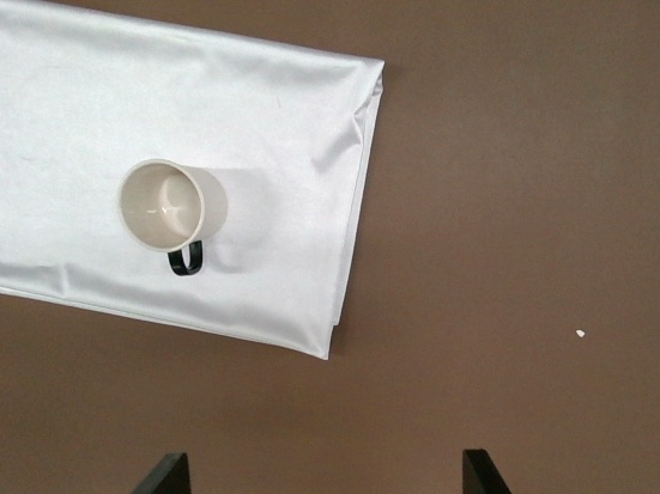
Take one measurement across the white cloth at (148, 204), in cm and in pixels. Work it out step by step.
Actual span ~ 34.8 cm
Edges: (129, 316), (180, 26)
Span in pixels = sqrt((180 - 129)**2 + (316 - 26)**2) = 294 px
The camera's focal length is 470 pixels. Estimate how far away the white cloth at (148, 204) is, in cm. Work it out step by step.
Depth = focal length * actual span / span in pixels = 470 * 34.8 / 294 = 55.6 cm
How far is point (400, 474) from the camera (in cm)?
60.8
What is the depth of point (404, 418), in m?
0.592
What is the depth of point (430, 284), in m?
0.558
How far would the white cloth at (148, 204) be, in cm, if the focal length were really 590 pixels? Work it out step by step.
Depth = focal length * actual span / span in pixels = 590 * 34.8 / 294 = 69.8 cm
